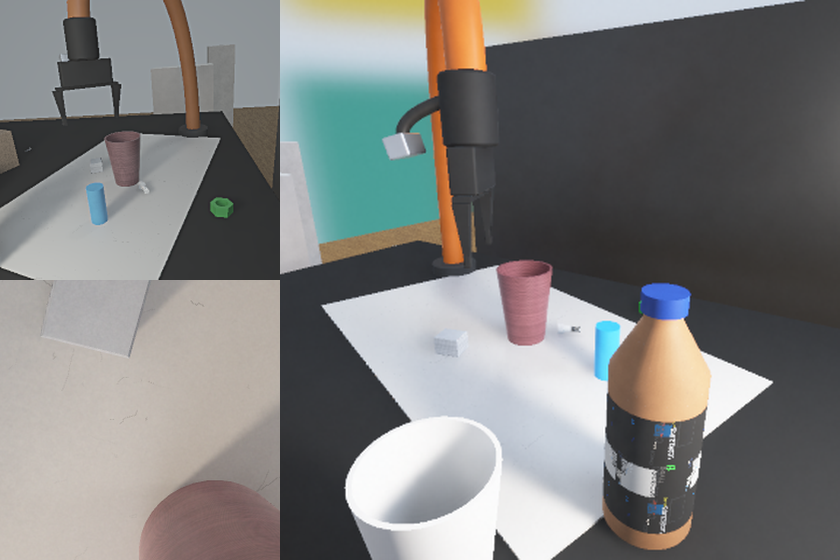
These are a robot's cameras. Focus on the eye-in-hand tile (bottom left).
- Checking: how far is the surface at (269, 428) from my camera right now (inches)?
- About 10.4 inches from the camera.
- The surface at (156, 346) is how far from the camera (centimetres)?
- The camera is 25.1 centimetres from the surface at (156, 346).
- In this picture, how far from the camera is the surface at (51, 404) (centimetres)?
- The surface at (51, 404) sits about 25.2 centimetres away.
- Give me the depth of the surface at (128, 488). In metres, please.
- It's about 0.264 metres away.
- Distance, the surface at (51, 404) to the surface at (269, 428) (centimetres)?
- About 7.6 centimetres apart.
